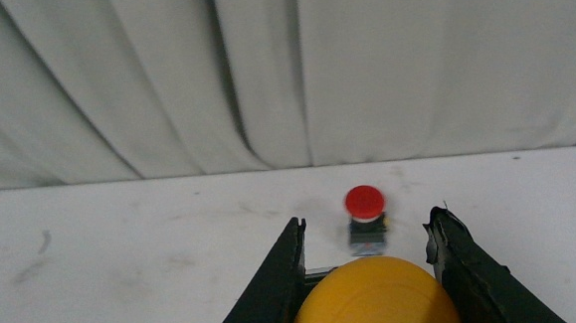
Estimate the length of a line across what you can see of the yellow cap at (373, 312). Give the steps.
True span ≈ 3.1 cm
Edges: (298, 312), (456, 312)
Span in pixels = 456 − 298 = 158 px
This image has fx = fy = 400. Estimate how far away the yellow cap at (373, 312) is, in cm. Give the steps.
Distance from the camera = focal length × true span / span in pixels = 400 × 3.1 / 158 = 7.8 cm
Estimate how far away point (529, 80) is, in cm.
38.9
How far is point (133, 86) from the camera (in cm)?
39.5
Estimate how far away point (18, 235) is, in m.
0.487
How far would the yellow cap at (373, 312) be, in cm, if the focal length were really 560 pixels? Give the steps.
Distance from the camera = focal length × true span / span in pixels = 560 × 3.1 / 158 = 11.0 cm
